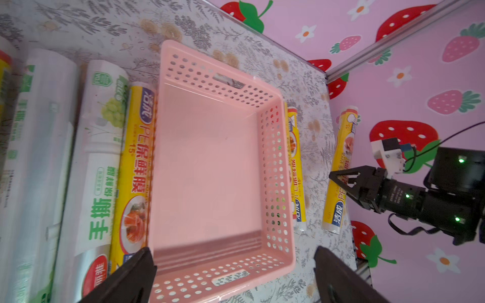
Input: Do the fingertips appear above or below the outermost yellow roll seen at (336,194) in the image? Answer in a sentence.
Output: The fingertips appear below the outermost yellow roll seen at (336,194) in the image.
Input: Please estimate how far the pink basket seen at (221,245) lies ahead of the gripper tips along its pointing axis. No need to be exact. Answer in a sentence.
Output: Counting only the direction the gripper points, the pink basket is ahead of the jaw tips by 151 millimetres.
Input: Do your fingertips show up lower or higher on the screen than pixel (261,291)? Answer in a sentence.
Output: In the frame, the fingertips appear higher than pixel (261,291).
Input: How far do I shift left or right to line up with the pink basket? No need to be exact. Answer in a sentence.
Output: In the left-right direction, the pink basket is displaced from the claw by 30 millimetres to the left.
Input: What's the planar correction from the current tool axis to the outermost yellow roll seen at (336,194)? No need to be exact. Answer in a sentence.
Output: The alignment correction needed for the outermost yellow roll seen at (336,194) in the gripper's own frame is 229 millimetres to the right and 164 millimetres down.
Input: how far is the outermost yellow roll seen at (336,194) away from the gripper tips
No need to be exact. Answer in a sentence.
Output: Right now, the outermost yellow roll seen at (336,194) is 378 millimetres from the gripper tips.
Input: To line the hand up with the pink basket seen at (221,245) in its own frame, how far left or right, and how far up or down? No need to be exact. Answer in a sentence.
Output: Aligning the claw with the pink basket seen at (221,245) in the tool frame takes 30 millimetres to the left and 197 millimetres down.
